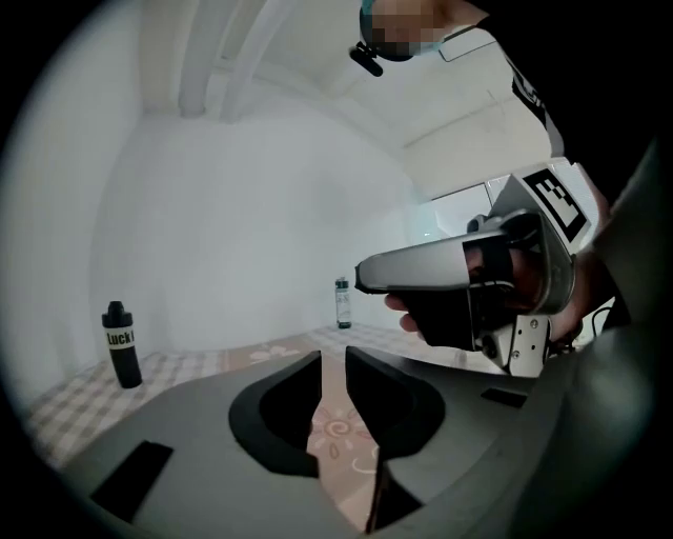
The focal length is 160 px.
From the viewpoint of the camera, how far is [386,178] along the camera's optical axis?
1.619m

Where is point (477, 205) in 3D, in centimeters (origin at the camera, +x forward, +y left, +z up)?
(207.0, -242.1, 108.8)

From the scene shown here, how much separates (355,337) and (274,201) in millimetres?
748

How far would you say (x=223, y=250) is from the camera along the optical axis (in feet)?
1.828

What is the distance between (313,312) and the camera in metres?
0.800

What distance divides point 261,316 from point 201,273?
299 millimetres

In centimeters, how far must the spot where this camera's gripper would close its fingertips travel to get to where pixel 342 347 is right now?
49.2

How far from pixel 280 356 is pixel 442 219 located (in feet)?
10.640

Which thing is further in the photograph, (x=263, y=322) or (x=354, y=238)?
(x=354, y=238)

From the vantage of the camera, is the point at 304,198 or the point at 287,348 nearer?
the point at 287,348

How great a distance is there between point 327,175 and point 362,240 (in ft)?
1.729

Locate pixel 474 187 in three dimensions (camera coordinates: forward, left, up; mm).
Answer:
(2017, -2363, 1393)

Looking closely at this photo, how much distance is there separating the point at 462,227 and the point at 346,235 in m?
2.607

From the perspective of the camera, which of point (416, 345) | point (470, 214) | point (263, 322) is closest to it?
point (416, 345)

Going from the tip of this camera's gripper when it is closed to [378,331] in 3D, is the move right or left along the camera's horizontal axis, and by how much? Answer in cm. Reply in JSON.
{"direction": "right", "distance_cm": 18.4}

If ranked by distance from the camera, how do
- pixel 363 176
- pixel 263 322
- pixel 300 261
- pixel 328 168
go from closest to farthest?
1. pixel 263 322
2. pixel 300 261
3. pixel 328 168
4. pixel 363 176

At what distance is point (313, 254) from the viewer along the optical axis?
84.7 centimetres

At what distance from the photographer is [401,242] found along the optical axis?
1550mm

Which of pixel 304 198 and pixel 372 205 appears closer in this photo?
pixel 304 198

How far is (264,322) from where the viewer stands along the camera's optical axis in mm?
630

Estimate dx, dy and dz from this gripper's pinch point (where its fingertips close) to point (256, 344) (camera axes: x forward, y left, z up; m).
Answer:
(0.468, 0.341, -0.260)

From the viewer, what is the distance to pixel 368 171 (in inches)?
54.49

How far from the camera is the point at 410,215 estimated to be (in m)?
1.862

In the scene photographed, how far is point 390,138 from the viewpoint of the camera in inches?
83.90

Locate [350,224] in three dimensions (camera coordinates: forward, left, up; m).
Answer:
(1.082, -0.099, 0.312)

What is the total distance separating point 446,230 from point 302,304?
9.831 feet

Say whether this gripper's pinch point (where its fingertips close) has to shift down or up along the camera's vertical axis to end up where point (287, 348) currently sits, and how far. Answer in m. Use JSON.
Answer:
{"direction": "down", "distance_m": 0.248}
